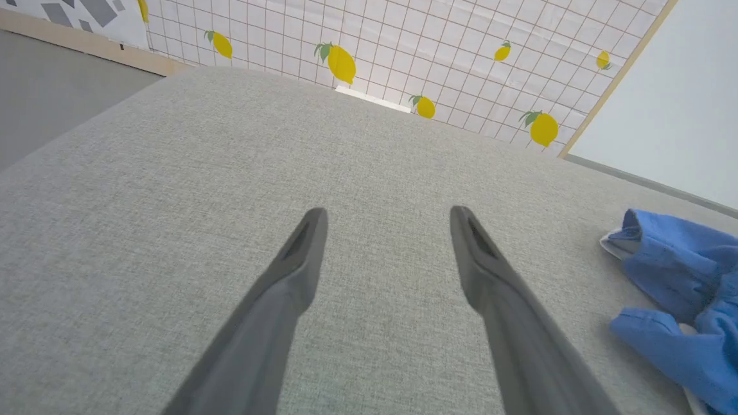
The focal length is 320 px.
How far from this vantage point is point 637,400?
173mm

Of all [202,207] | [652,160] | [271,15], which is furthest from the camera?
[652,160]

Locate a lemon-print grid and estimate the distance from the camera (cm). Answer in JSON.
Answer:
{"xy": [416, 33], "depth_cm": 73.7}

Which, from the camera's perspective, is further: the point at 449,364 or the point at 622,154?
the point at 622,154

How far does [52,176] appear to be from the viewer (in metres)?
0.209

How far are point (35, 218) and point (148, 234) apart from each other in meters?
0.069

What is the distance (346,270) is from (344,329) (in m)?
0.037

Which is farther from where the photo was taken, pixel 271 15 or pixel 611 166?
pixel 611 166

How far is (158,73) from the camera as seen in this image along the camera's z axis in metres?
0.936

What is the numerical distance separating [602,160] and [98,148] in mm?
1312

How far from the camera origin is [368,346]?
0.166 metres

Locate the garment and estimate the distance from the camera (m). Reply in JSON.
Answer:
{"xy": [704, 322], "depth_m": 0.178}

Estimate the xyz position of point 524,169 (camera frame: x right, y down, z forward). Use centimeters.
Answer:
(17.0, -4.2, 33.5)

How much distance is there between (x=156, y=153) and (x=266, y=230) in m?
0.118

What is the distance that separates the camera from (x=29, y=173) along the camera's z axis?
210 mm

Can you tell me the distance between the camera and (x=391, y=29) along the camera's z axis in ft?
2.429

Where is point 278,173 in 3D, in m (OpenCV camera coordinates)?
(-0.070, -0.027, 0.243)

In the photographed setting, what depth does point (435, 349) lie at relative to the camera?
17.1cm

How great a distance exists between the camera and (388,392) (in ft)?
0.503
